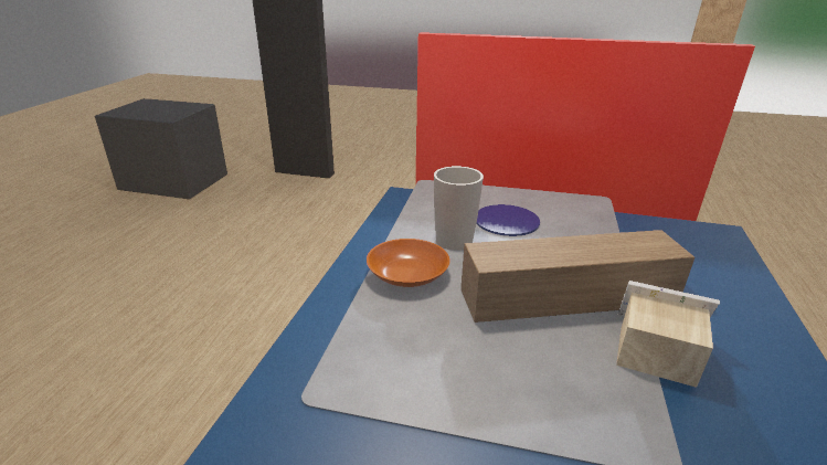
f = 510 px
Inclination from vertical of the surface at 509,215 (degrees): 90
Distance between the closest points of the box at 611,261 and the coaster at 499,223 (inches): 5
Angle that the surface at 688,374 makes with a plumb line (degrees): 0
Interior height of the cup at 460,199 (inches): 4
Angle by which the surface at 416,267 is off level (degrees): 1
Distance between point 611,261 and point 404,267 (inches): 10
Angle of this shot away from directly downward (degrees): 61
